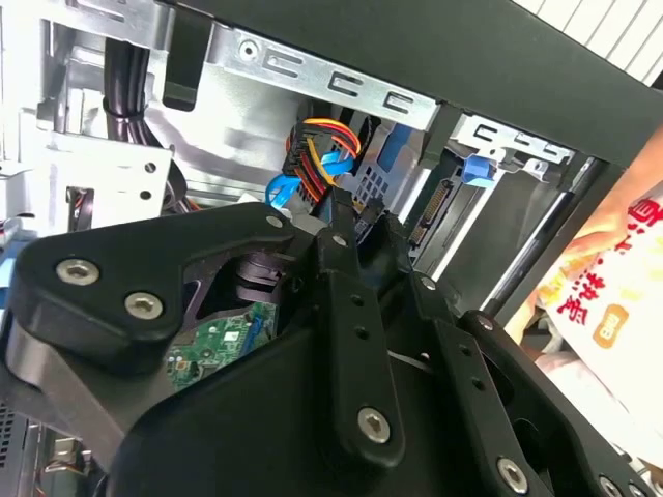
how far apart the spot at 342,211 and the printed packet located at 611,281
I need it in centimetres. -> The distance separating the spot at 342,211 and the printed packet located at 611,281 is roughly 68.9cm.
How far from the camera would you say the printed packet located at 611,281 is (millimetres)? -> The camera is separated from the printed packet located at 611,281 by 657mm.
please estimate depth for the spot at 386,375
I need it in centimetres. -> Measured from the camera, the spot at 386,375 is 7.4cm away.
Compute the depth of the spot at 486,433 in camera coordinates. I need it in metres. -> Seen from the camera, the spot at 486,433 lies at a depth of 0.071m.
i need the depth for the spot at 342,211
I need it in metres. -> Seen from the camera, the spot at 342,211 lies at a depth of 0.141m.
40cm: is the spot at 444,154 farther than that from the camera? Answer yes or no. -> no
